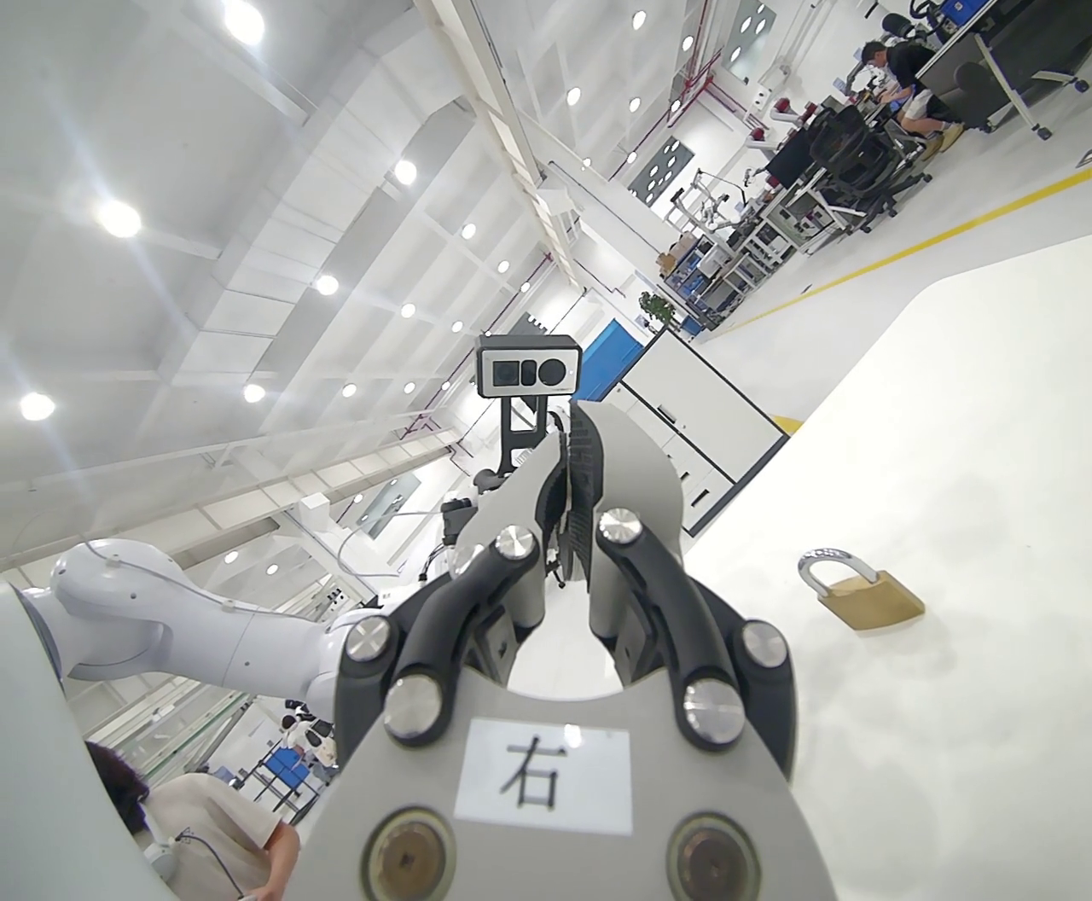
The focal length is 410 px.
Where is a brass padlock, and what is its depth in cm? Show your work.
Pixel: (865, 592)
Edges: (809, 551), (899, 624)
Span in pixels = sqrt((899 - 809)^2 + (624 - 551)^2) = 116 px
True span: about 6.5 cm
Distance = focal length * true span / span in pixels = 410 * 6.5 / 116 = 23.0 cm
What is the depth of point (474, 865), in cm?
5.1
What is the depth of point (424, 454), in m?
6.30
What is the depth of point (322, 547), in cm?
490.2
